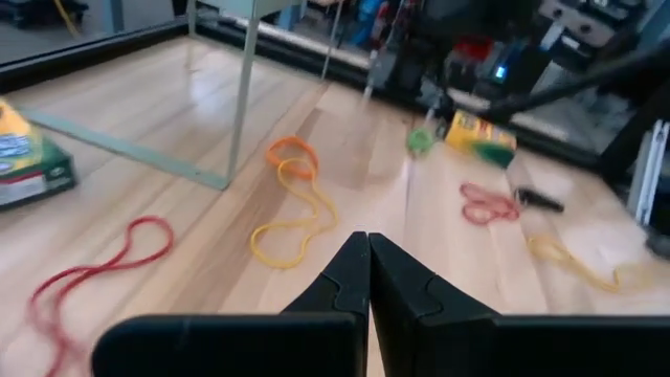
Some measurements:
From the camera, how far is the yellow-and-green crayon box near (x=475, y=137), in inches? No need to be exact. approx. 19 in
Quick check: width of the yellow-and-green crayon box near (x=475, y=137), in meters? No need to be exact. approx. 0.09 m
